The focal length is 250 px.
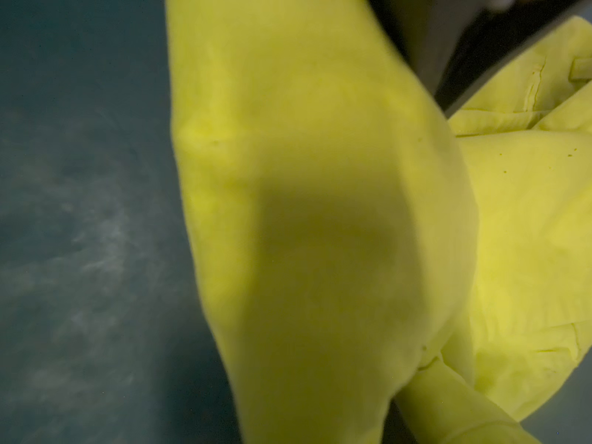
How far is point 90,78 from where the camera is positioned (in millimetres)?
97

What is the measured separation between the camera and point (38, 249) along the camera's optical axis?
0.300 ft

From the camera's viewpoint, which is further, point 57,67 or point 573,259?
point 573,259

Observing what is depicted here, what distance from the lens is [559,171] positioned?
135 mm

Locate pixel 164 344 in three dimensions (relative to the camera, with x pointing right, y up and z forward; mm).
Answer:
(-50, -44, 103)

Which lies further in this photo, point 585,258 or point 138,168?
point 585,258

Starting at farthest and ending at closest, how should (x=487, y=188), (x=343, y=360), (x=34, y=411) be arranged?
(x=487, y=188)
(x=34, y=411)
(x=343, y=360)

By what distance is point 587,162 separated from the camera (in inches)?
5.37

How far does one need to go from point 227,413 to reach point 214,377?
17 millimetres

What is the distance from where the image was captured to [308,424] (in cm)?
6.4

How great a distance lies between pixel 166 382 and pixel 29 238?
0.065 meters

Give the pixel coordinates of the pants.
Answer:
[310, 191]

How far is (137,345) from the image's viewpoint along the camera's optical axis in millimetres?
100

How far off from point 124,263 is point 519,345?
8.37 inches

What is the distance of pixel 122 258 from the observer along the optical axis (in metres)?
0.099

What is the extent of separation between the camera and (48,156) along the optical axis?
0.093 meters

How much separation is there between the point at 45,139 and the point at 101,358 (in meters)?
0.072

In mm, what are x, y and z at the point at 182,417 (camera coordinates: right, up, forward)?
(-44, -72, 105)
